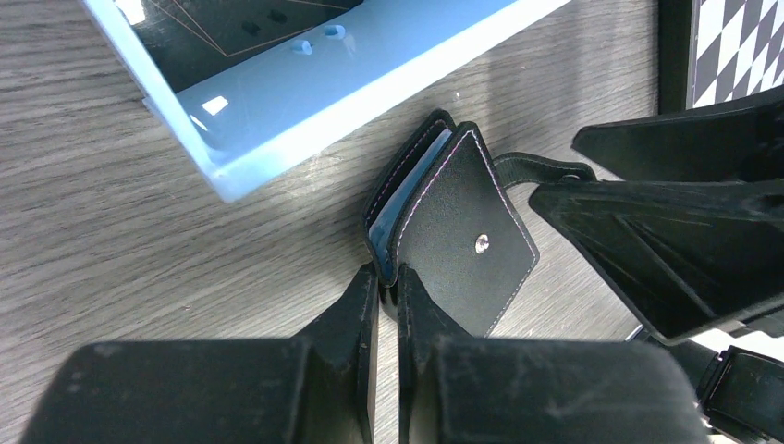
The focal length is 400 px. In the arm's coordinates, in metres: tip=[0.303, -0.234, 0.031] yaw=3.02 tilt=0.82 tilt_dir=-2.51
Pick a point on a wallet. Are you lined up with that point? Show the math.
Wallet: at (442, 224)
Spot straight below the gripper: (358, 257)
Offset right in the picture ≈ 0.024 m
Offset up in the picture ≈ 0.015 m
Picture right, in the arm's axes = (cos(yaw), sin(yaw)) = (cos(3.02), sin(3.02)) = (-0.993, 0.121)
Picture up, in the arm's axes = (-sin(yaw), cos(yaw)) = (-0.121, -0.993)
Move = offset right * picture right + offset up * picture up = 0.024 * (-0.993, 0.121) + 0.015 * (-0.121, -0.993) = (-0.026, -0.012) m
Goal = tip + move = (0.303, -0.234) + (-0.026, -0.012) = (0.277, -0.246) m
Distance to move = sqrt((-0.026)^2 + (-0.012)^2) = 0.029 m
Lined up (within 0.02 m)? 0.029 >= 0.02, so no
